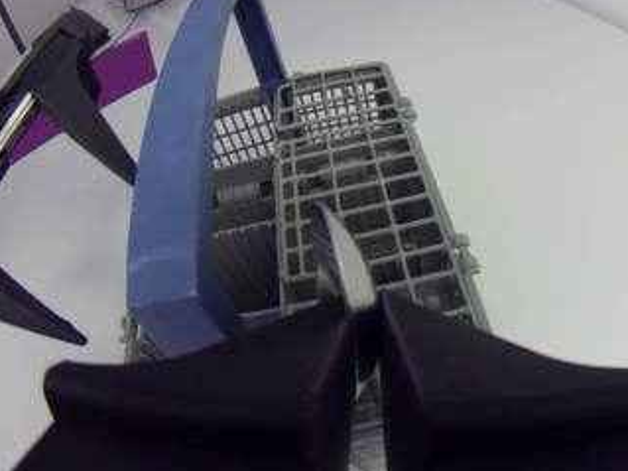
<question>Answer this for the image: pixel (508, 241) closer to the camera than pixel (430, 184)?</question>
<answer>no</answer>
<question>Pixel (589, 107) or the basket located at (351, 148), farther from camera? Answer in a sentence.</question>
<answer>Comparing the basket located at (351, 148) and pixel (589, 107), the more distant object is pixel (589, 107).</answer>
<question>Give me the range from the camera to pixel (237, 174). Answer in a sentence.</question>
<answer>The scene depth at pixel (237, 174) is 25.5cm.</answer>
